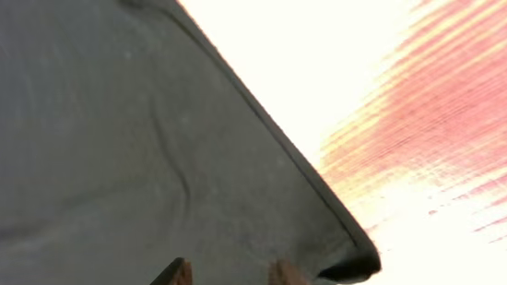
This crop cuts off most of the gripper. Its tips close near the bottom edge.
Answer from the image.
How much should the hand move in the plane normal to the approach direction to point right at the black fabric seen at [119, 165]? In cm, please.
9.8 cm to the left, 3.9 cm down.

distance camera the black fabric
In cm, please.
Roughly 26.4 cm.

